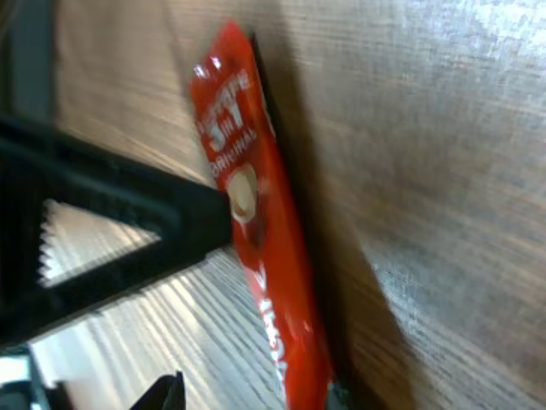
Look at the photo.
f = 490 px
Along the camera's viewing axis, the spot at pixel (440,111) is 104 mm out.
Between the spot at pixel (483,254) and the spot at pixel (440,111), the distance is 31 mm.
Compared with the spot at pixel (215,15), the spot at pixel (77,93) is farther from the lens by 139 mm.
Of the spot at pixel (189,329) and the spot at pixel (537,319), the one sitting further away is the spot at pixel (189,329).
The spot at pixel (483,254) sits 99 mm from the camera.
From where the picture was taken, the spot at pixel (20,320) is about 102 mm away.
